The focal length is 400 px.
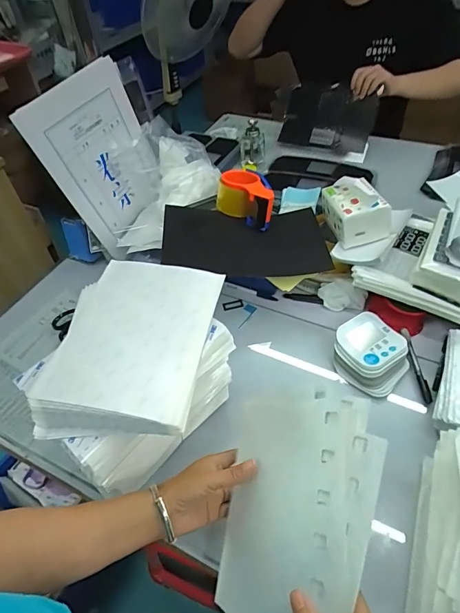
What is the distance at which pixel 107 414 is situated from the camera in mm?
413

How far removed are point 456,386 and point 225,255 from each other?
0.467m

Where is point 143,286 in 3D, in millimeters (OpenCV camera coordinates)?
(-114, -26, 523)

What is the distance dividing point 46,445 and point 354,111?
3.476ft

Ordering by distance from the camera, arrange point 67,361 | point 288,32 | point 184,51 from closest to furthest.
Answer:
point 67,361, point 288,32, point 184,51

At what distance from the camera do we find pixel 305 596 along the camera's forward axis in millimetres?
356

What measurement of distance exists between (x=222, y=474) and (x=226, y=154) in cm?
83.8

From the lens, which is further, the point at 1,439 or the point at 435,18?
the point at 435,18

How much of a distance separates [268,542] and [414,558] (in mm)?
192

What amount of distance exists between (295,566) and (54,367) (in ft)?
1.095

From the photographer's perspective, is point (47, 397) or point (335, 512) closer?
point (335, 512)

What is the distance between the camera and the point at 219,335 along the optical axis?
51.5cm

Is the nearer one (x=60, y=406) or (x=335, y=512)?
(x=335, y=512)

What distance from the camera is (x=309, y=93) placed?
4.451ft

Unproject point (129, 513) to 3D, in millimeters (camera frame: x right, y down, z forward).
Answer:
(-106, 219, 418)

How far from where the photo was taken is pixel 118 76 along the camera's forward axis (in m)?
0.731

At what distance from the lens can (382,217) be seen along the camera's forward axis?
68.5cm

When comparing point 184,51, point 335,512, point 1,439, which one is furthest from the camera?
point 184,51

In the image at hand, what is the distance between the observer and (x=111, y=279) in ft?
1.793

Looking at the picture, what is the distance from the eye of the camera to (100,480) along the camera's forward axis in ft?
1.483

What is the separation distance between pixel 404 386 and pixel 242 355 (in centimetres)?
27.3

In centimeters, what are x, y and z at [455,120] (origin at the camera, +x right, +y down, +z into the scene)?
(103.7, -85.4, 181.8)

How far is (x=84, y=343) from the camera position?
18.85 inches
